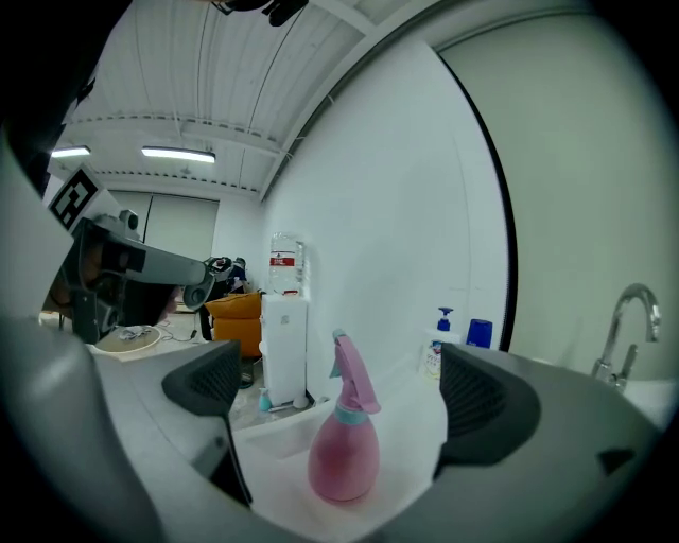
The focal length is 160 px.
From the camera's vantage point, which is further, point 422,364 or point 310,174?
point 310,174

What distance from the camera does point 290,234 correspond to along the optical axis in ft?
3.60

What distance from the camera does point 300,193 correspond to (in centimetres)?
145.3

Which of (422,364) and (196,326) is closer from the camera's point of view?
(422,364)

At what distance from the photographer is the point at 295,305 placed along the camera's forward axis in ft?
3.38

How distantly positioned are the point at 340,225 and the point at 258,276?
3.22 meters

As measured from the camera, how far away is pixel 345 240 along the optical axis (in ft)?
2.66

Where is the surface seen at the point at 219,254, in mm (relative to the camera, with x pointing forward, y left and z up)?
(3077, 2728, 325)

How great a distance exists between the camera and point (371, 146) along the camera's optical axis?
691mm

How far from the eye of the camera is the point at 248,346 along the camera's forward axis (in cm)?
122.7

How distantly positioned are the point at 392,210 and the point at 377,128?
19.97 inches

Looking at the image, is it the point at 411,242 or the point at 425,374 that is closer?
the point at 425,374

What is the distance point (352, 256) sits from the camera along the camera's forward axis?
0.75 m

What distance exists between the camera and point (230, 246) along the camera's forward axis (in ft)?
10.53

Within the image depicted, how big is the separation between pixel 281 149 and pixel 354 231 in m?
2.00

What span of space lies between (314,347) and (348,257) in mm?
639

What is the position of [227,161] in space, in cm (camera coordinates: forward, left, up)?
(220.2, 203.6, 192.3)
